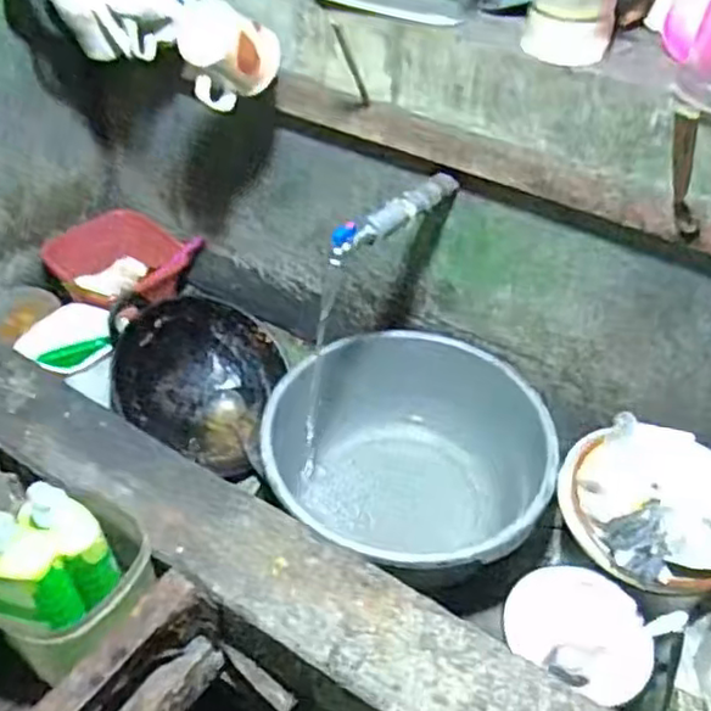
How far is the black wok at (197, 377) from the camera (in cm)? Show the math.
Opposite edges: (217, 299), (218, 476)
Actual span ≈ 27.9 cm
Apparent span = sqrt((218 - 217)^2 + (476 - 299)^2) = 177 px
Focal length ≈ 770 px
Distance from the camera = focal length * actual span / apparent span = 770 * 27.9 / 177 = 121.4 cm
